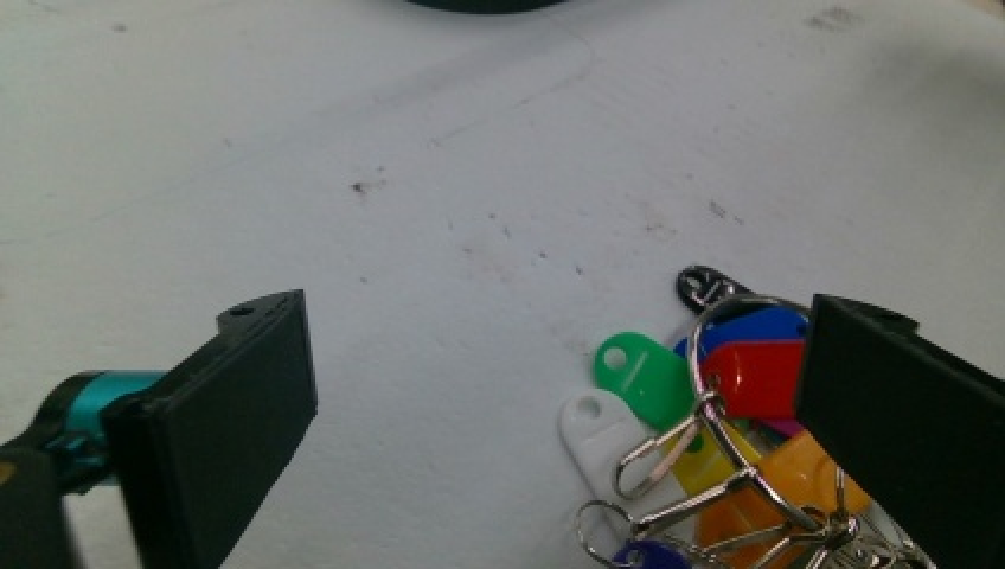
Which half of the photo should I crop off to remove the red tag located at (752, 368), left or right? right
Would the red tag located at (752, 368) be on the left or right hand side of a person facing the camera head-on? left
